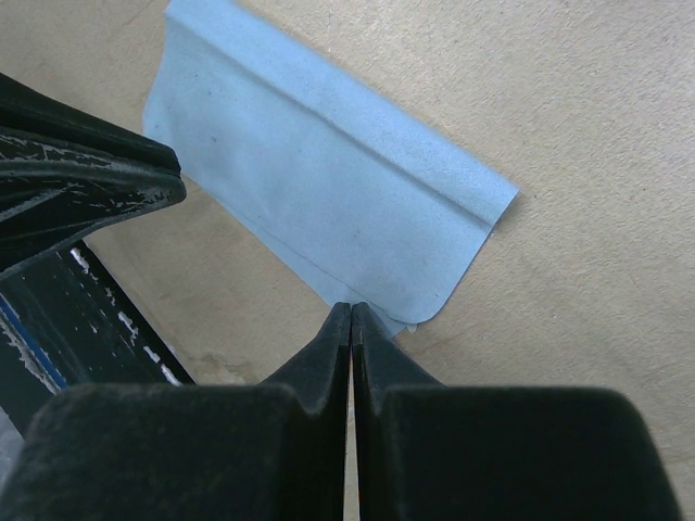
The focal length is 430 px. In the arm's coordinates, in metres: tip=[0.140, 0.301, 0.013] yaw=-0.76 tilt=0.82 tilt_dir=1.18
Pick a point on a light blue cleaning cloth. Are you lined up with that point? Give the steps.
Light blue cleaning cloth: pixel (377, 211)
Spot straight below the gripper: (355, 308)
Offset right in the image ≈ 0.009 m
Offset up in the image ≈ 0.034 m
Image right, in the arm's axes = (cos(yaw), sin(yaw)) = (cos(-0.76), sin(-0.76)) = (0.725, -0.689)
Image up, in the arm's axes = (-sin(yaw), cos(yaw)) = (0.689, 0.725)
Move = offset right · image right + offset up · image up = 0.009 · (0.725, -0.689) + 0.034 · (0.689, 0.725) = (0.030, 0.018) m
New position = tip + move = (0.140, 0.301) + (0.030, 0.018) = (0.170, 0.319) m
Length of the move = √(0.030² + 0.018²) = 0.035 m
Lined up (within 0.02 m)? 0.035 ≥ 0.02, so no
